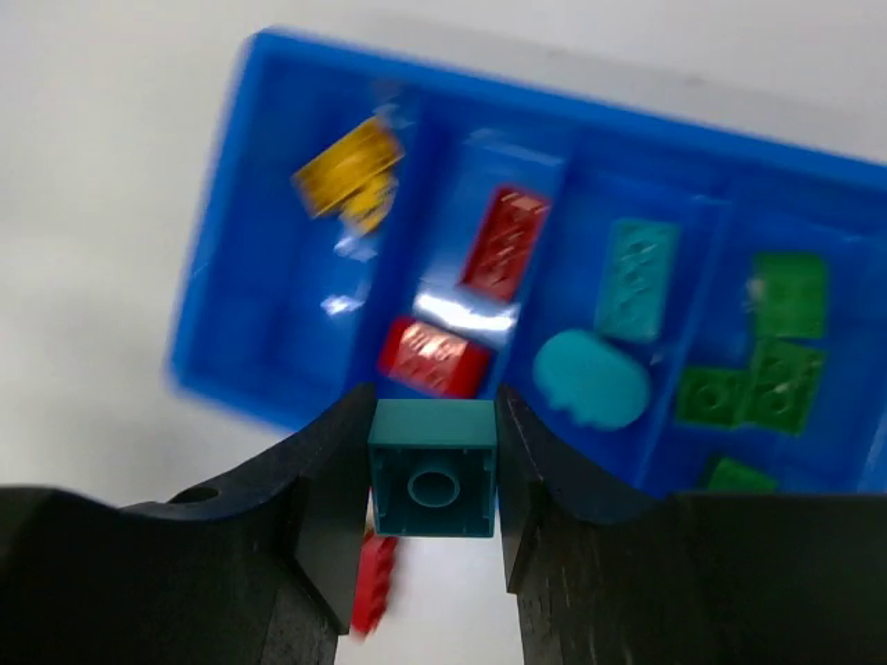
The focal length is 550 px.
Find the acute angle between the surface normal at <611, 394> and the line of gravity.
1 deg
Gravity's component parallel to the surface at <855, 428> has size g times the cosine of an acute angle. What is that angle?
6 deg
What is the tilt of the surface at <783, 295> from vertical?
86 deg
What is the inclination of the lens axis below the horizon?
77 deg
